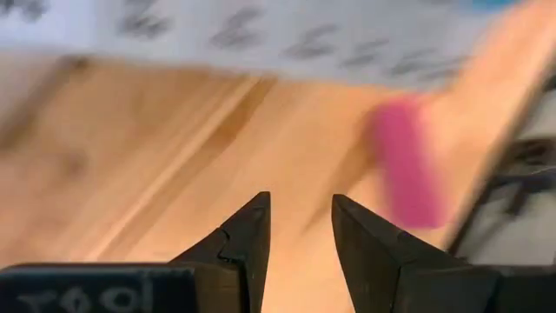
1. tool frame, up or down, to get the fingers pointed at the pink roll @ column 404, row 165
down
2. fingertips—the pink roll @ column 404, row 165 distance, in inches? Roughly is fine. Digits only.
6
